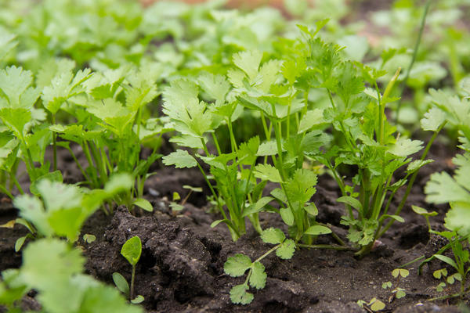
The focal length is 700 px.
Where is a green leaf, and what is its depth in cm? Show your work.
Location: (50, 264)
Edges: (21, 271), (82, 257)
Size in the image = √((82 − 21)² + (271 − 257)²) = 63 px
Real size ≈ 3.1 cm
Depth = focal length × real size / size in the image = 700 × 3.1 / 63 = 34.4 cm
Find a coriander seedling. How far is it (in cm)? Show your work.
Location: (132, 259)
Edges: (131, 301), (133, 236)
Size in the image = √((133 − 131)² + (301 − 236)²) = 65 px
Real size ≈ 4.2 cm
Depth = focal length × real size / size in the image = 700 × 4.2 / 65 = 45.2 cm
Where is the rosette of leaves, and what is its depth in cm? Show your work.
Location: (359, 138)
Edges: (320, 24), (388, 228)
Size in the image = √((388 − 320)² + (228 − 24)²) = 215 px
Real size ≈ 14.0 cm
Depth = focal length × real size / size in the image = 700 × 14.0 / 215 = 45.6 cm
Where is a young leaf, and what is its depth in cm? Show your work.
Location: (405, 147)
Edges: (388, 150), (422, 143)
Size in the image = √((422 − 388)² + (150 − 143)²) = 35 px
Real size ≈ 2.2 cm
Depth = focal length × real size / size in the image = 700 × 2.2 / 35 = 44.0 cm
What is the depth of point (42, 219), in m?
0.36
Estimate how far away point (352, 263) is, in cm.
48.4
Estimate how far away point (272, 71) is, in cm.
45.9
